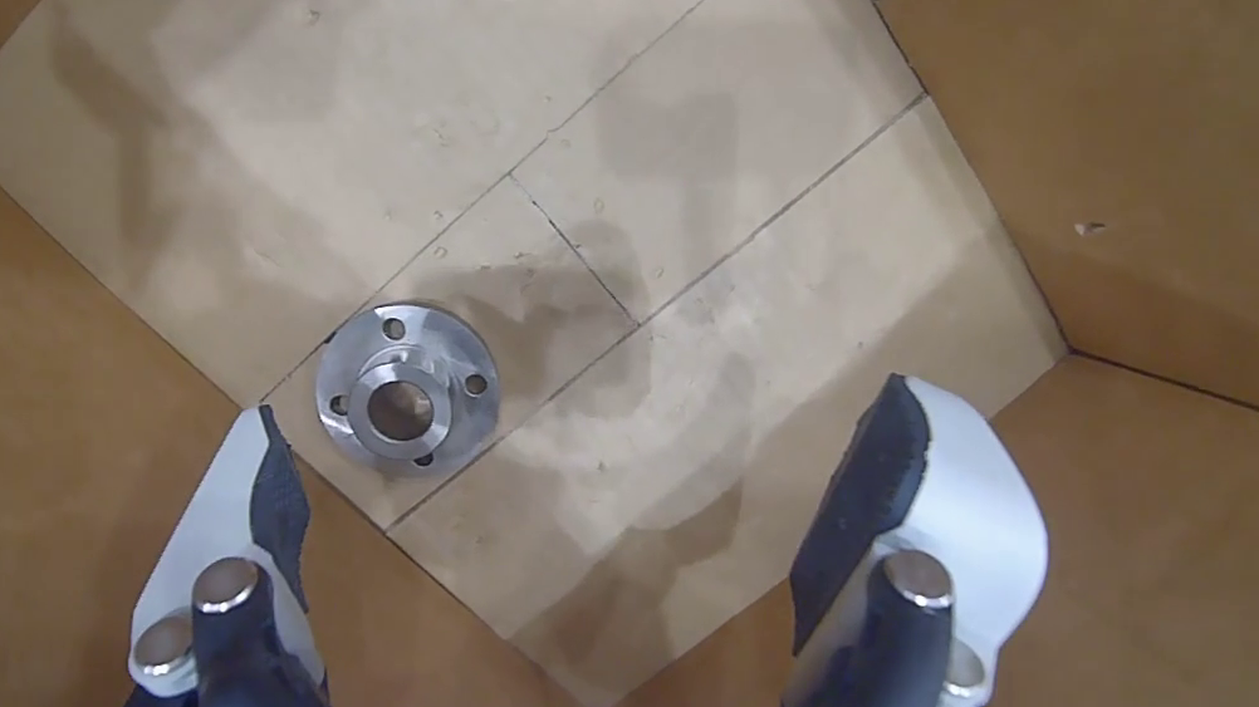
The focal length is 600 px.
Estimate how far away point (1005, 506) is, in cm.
8.2
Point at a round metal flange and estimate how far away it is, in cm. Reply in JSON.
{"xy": [406, 404], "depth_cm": 19.1}
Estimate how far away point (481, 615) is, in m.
0.220
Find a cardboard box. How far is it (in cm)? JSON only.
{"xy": [420, 60], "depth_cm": 16.2}
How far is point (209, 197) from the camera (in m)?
0.168
